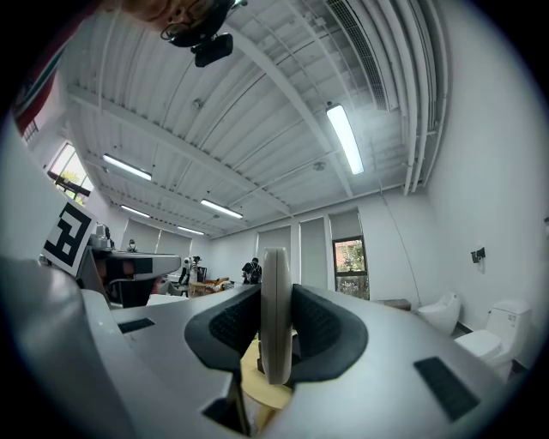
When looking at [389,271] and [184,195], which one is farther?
[184,195]

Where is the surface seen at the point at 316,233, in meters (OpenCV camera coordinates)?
(1.154, 0.362, 3.617)

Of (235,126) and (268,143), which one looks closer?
(235,126)

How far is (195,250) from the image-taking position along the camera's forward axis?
583.7 cm

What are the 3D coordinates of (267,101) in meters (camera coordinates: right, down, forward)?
(-0.125, -1.575, 1.350)

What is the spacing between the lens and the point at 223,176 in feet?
8.057

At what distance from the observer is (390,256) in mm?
2212

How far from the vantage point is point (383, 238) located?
2.400 metres

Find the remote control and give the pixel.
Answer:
(276,309)

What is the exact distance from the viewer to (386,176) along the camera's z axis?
2.341 m

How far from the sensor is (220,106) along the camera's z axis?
54.37 inches

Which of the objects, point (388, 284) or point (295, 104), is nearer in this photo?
point (295, 104)

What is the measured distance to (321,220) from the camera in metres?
3.622

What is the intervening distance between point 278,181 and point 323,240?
1988 mm

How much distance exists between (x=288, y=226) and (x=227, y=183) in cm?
234.6

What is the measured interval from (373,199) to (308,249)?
2198 mm

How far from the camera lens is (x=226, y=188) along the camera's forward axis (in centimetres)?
317.6

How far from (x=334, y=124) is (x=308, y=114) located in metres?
0.349
